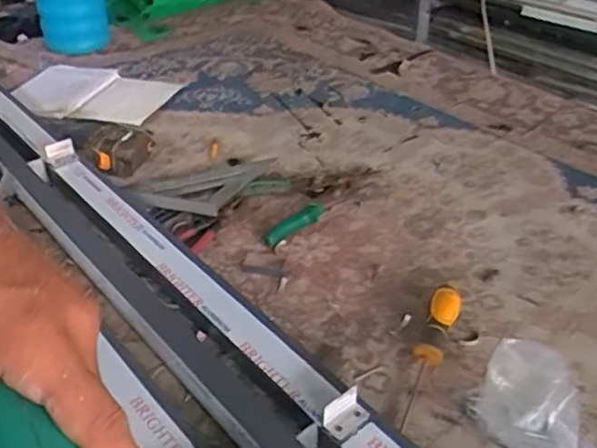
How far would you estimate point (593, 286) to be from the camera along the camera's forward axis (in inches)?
30.03

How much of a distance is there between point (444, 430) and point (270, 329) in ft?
0.636

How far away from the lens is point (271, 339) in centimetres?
63.2

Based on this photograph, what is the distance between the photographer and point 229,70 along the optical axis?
131.0 centimetres

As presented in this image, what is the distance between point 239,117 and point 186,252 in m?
0.446

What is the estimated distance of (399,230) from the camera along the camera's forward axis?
849 millimetres

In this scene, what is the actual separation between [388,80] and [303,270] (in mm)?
629

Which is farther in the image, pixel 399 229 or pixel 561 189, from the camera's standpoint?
pixel 561 189

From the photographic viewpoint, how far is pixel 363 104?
124.0 cm

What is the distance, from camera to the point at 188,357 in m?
0.591

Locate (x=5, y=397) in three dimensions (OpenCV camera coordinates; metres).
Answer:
(-0.123, 0.073, 0.265)

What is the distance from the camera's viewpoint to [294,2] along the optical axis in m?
1.730

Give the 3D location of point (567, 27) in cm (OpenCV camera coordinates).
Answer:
(76.9, -56.1, 181.0)

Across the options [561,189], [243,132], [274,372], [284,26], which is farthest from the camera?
[284,26]

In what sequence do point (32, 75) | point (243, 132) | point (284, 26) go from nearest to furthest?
1. point (243, 132)
2. point (32, 75)
3. point (284, 26)

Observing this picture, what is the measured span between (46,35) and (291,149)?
2.300ft

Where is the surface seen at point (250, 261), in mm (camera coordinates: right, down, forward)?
(-59, 47, 788)

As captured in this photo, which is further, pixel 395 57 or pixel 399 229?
pixel 395 57

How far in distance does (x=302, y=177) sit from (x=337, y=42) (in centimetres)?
68.7

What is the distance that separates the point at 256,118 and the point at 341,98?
0.196 metres

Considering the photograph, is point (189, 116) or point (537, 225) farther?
point (189, 116)

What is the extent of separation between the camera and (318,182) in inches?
36.15

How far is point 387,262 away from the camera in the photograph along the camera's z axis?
793 mm
